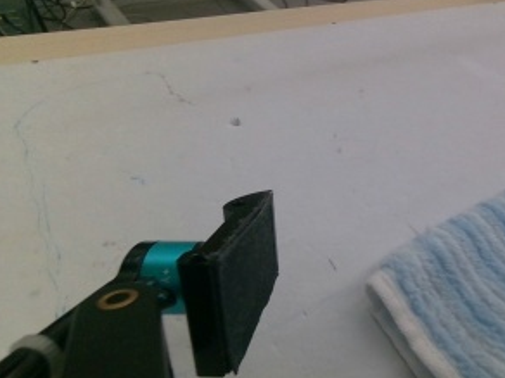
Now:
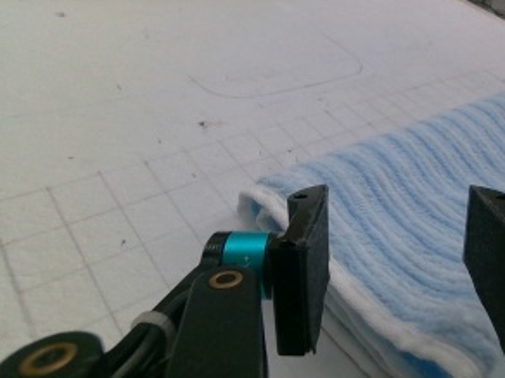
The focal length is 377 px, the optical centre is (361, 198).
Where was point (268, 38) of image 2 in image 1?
[475, 130]
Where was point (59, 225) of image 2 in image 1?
out of view
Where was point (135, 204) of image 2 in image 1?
out of view
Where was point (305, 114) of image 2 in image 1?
out of view
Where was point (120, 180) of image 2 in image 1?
out of view
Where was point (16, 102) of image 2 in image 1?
hidden
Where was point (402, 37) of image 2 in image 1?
out of view
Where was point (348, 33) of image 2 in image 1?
out of view
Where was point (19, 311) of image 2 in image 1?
out of view
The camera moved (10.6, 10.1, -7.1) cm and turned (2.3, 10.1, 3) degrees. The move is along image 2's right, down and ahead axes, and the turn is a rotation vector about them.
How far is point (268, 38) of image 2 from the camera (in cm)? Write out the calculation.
In image 1: (475, 130)
Lens distortion: small
Without the rotation = (475, 130) rotated by (-2.3, -10.1, -3) degrees = (402, 144)
Disparity in x = 402 − 268 = 134 px
Pixels from centre = 402 − 361 = 41 px
Depth = (focal length × move right − pixels from centre × move ahead) ÷ disparity = (377 × 10.6 − 41 × (-7.1)) ÷ 134 = (3996.2 − (-291.1)) ÷ 134 = 4287.3 ÷ 134 = 32.0 cm
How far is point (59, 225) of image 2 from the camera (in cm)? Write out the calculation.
In image 1: out of view, so can't triangulate
Depth ≈ 15.0 cm
